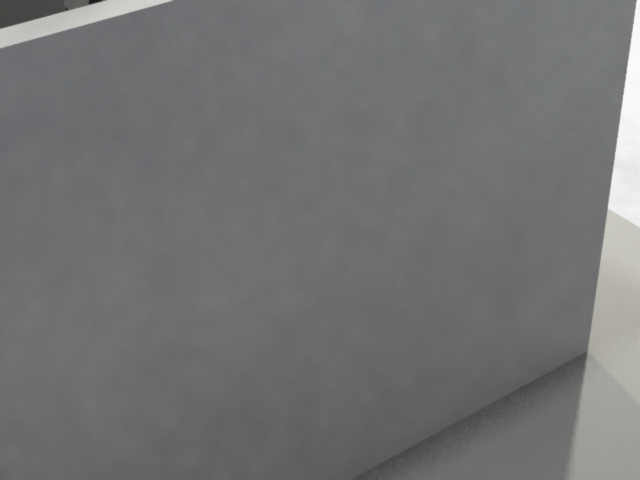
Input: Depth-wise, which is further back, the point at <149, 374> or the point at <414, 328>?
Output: point at <414, 328>
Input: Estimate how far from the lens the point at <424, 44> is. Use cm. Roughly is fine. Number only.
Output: 37
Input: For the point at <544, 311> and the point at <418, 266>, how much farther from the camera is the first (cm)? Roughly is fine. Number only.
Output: 6
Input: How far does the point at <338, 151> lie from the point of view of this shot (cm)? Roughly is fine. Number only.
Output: 37
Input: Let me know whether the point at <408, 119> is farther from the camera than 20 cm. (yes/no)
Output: Yes.
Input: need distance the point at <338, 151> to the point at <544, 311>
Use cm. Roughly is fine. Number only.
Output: 16
